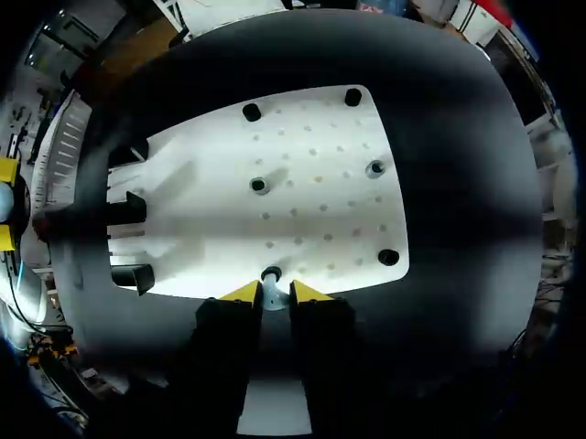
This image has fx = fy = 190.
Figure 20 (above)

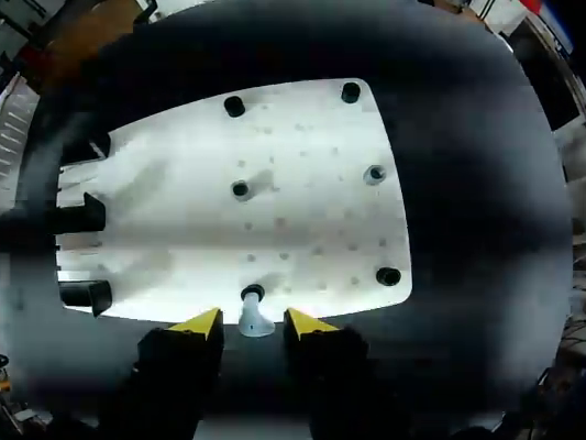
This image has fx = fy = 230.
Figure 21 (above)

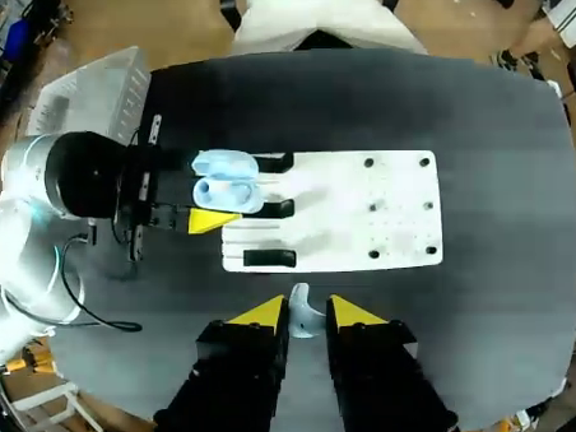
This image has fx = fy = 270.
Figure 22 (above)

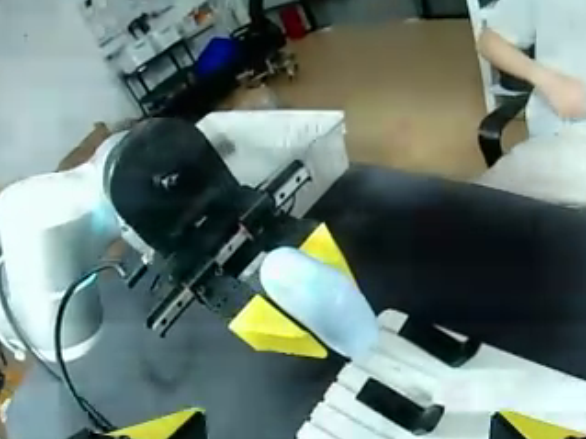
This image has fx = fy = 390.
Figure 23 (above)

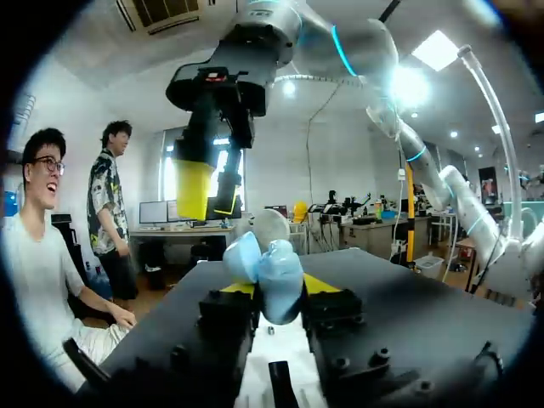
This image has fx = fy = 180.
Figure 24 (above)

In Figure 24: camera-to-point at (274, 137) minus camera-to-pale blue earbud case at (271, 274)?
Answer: 2.728 meters
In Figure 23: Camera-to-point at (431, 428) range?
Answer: 0.204 meters
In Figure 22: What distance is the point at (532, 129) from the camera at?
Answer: 0.317 meters
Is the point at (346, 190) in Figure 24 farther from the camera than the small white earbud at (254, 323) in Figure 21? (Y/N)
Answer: Y
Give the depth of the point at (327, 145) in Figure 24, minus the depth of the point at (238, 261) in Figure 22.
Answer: 2.507 meters
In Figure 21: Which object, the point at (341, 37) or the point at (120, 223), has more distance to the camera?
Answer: the point at (341, 37)
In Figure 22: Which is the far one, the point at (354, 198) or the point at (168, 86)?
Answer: the point at (168, 86)
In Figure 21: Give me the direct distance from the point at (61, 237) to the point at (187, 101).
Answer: 0.173 meters
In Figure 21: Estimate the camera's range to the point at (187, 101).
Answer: 0.156 meters
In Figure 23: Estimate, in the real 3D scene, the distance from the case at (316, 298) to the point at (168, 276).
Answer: 0.115 meters
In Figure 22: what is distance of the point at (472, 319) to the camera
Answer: 0.309 meters
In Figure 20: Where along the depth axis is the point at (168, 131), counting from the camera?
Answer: 0.154 meters
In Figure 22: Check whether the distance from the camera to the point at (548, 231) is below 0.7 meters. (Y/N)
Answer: Y
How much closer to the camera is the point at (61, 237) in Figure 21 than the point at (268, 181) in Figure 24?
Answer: 2.665 meters
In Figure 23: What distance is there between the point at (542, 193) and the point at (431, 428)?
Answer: 0.612 meters
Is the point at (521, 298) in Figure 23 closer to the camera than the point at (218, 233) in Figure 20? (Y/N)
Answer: N
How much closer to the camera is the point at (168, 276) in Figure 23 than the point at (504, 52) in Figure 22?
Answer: 0.783 meters
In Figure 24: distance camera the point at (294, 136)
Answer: 2.838 meters
